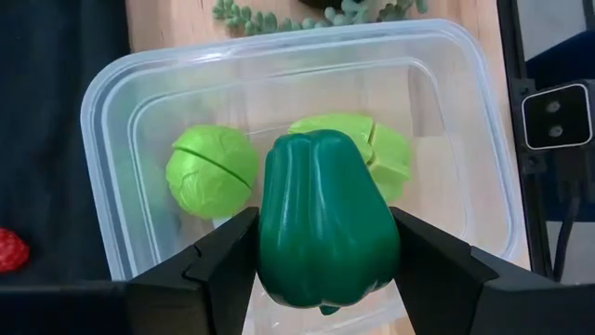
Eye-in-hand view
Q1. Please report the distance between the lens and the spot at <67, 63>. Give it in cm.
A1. ~16.8 cm

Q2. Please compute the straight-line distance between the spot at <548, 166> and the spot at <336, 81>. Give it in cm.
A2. ~18.6 cm

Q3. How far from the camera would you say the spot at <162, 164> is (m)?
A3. ~0.184 m

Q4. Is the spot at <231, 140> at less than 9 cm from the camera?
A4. no

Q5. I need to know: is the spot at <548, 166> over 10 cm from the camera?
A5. yes

